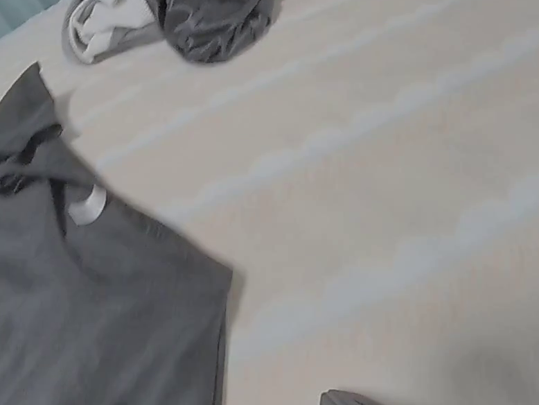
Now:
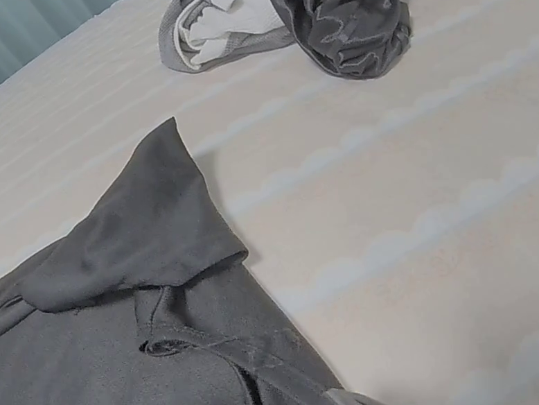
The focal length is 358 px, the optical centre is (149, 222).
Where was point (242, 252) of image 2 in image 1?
moved
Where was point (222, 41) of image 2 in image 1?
[107, 34]
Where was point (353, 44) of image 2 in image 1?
[200, 31]
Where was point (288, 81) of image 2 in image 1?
[152, 70]
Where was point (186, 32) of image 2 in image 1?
[80, 27]
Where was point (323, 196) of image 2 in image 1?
[134, 169]
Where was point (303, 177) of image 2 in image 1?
[125, 153]
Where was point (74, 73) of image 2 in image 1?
[5, 65]
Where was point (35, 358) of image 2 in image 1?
out of view
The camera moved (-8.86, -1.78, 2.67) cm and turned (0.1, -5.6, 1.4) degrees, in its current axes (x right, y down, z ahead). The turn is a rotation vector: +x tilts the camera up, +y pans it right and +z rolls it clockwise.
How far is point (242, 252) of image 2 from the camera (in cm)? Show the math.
Same point in image 1: it moved, so can't triangulate
Depth by eye ~ 19.2 cm
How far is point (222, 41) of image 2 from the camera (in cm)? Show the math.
Same point in image 1: (107, 34)
Lens distortion: too large to triangulate
Depth by eye ~ 33.6 cm
